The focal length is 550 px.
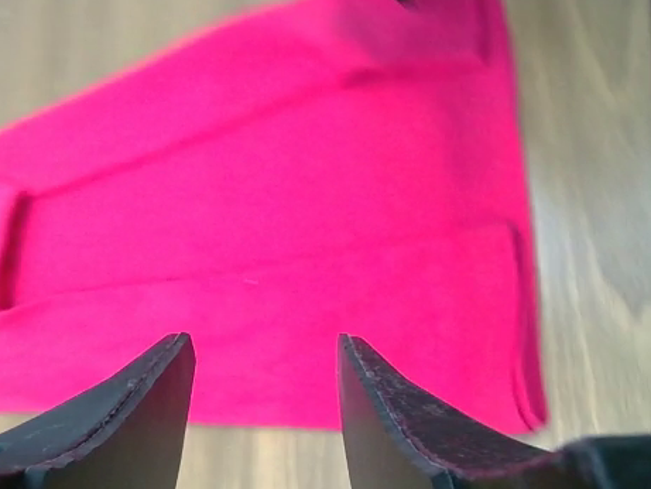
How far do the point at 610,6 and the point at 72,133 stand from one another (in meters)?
0.405

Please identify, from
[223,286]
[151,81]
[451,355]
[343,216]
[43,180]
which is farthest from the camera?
[43,180]

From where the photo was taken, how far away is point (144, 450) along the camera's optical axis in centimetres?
9.6

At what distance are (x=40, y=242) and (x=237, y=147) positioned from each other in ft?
0.706

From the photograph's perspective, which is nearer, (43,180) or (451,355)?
(451,355)

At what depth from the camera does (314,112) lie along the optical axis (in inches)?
14.10

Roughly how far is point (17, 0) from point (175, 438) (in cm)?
61.2

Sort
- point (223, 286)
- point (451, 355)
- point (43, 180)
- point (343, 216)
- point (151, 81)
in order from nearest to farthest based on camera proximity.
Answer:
point (451, 355) → point (343, 216) → point (223, 286) → point (151, 81) → point (43, 180)

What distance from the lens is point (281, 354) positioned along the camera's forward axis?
331 mm

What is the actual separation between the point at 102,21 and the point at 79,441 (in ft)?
1.644

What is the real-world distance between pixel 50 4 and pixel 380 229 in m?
0.438

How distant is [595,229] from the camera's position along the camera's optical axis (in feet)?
0.885

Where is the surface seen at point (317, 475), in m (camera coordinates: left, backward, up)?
(0.005, -0.306, -0.132)

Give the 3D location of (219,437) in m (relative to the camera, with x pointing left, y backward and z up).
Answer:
(0.068, -0.341, -0.123)

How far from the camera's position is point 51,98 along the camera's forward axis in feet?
1.660

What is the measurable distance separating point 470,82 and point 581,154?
0.071m

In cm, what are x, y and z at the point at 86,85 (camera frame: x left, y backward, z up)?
(21.1, -48.3, 14.0)

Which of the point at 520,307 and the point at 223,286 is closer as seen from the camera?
the point at 520,307

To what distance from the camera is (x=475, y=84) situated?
0.312 metres

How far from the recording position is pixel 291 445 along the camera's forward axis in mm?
318

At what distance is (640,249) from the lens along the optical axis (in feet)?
0.851

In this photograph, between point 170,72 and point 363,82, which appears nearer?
point 363,82

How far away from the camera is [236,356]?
1.130 feet
